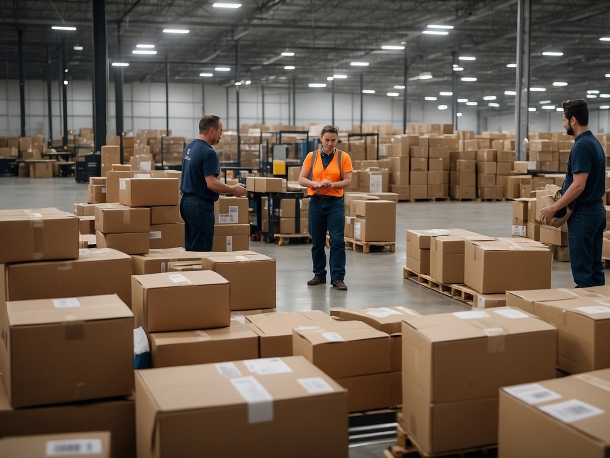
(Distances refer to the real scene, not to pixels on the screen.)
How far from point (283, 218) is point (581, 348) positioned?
6.98 m

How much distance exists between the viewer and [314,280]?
669 cm

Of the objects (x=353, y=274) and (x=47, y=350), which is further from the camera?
(x=353, y=274)

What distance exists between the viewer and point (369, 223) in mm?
9110

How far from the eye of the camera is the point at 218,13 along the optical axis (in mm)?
22917

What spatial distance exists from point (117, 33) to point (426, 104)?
27.5 m

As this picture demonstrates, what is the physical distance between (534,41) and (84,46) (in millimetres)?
18959

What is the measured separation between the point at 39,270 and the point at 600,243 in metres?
3.60

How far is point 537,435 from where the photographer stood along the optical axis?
2215mm

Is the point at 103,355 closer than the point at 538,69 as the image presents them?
Yes

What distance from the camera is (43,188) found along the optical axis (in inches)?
759

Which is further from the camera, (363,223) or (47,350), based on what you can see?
(363,223)

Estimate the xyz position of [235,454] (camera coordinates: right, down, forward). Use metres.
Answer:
(-0.23, 0.75, 2.21)

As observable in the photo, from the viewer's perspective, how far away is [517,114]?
596 inches

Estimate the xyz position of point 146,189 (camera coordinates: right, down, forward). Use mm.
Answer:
(-1262, -315, 5335)

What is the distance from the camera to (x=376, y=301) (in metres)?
6.14

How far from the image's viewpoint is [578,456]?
2.03 metres

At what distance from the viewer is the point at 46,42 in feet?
92.8

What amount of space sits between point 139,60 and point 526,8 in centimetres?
1942

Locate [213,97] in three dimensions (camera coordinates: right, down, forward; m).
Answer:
(-5.37, -7.73, 39.31)

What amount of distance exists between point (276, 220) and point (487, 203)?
9.00 meters

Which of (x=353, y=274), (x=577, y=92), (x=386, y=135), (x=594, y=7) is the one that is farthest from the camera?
(x=577, y=92)

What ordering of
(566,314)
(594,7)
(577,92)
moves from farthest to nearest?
(577,92), (594,7), (566,314)
